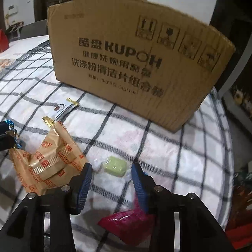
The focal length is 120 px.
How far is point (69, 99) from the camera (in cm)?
18.2
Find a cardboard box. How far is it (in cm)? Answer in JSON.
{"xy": [135, 58], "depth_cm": 10.6}
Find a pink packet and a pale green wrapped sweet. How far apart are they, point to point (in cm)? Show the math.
Pink packet: pixel (127, 226), depth ≈ 8.6 cm
Pale green wrapped sweet: pixel (115, 166), depth ≈ 14.0 cm
Gap across the image ≈ 4.9 cm
Depth gap = 14.0 - 8.6 = 5.4 cm
Straight-line distance = √(gap across the image² + depth gap²) = √(4.9² + 5.4²) = 7.3 cm
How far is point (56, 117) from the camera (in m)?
0.156
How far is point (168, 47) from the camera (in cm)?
8.0
